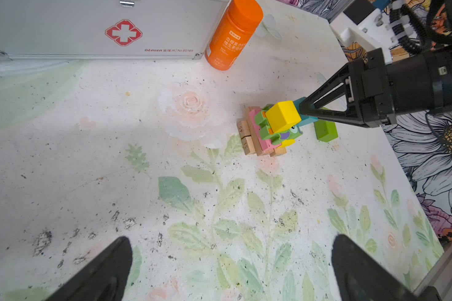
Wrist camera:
The yellow cube located at column 282, row 115 has a depth from the camera of twenty-seven centimetres.
The yellow cube located at column 282, row 115 measures four centimetres across.
